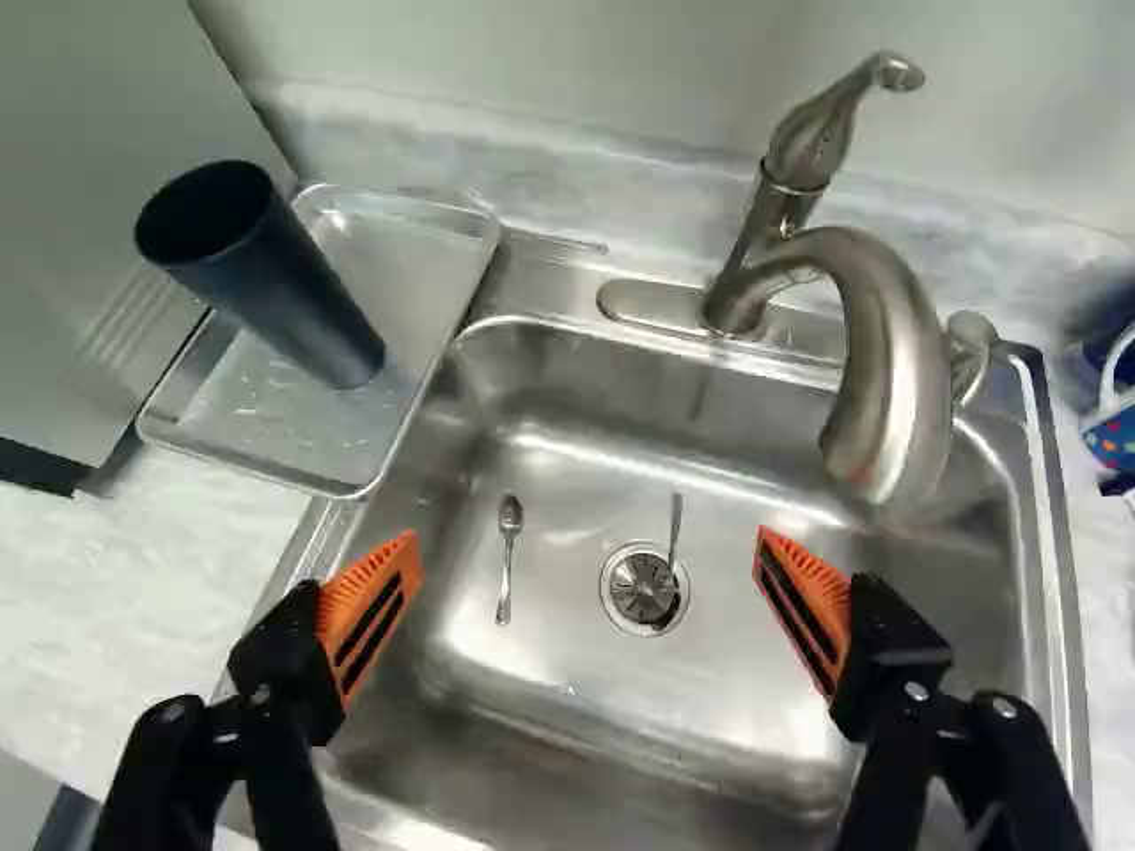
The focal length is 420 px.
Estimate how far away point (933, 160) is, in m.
0.340
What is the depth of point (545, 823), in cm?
31.4
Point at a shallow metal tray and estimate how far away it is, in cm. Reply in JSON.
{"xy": [234, 406], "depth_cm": 39.1}
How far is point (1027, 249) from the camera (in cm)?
35.4
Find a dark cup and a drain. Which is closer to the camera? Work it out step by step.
Dark cup: at (219, 226), depth ≈ 29.0 cm
Drain: at (644, 594), depth ≈ 52.0 cm
Compare the depths: 29.0 < 52.0
Closer: dark cup
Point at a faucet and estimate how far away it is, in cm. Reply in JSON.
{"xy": [889, 429], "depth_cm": 17.7}
